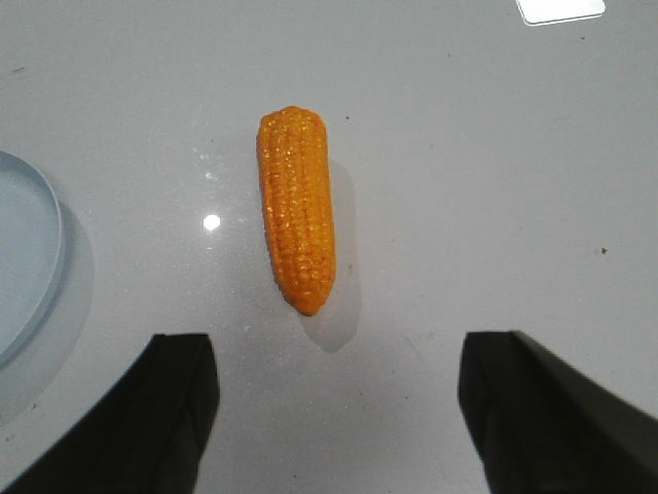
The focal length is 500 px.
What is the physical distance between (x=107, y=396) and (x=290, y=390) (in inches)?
8.11

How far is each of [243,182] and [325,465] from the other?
18.7 centimetres

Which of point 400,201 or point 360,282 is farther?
point 400,201

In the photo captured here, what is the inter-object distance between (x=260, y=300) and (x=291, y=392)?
0.193 feet

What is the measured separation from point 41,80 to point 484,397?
44.0 centimetres

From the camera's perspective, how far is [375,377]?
28.3 centimetres

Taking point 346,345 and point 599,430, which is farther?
point 346,345

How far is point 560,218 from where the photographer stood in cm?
31.6

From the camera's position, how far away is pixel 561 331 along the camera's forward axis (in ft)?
0.94

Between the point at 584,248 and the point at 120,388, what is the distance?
0.29 meters

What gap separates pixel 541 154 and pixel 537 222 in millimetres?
52

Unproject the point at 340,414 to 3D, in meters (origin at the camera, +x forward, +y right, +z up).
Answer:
(0.276, 0.008, -0.097)

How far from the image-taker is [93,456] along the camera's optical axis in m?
0.07

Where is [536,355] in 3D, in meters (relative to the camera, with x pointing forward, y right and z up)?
(0.096, 0.040, -0.023)

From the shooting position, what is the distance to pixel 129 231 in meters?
0.34

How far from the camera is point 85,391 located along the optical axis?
29.5 cm

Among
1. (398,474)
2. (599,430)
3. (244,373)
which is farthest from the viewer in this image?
(244,373)

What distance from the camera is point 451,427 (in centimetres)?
26.8

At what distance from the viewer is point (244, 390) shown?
11.28 inches

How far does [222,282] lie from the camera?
0.32m

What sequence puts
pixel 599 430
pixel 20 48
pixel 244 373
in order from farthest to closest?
pixel 20 48
pixel 244 373
pixel 599 430

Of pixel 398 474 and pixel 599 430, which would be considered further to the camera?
pixel 398 474

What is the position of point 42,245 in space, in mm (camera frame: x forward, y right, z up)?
(342, -189, -7)
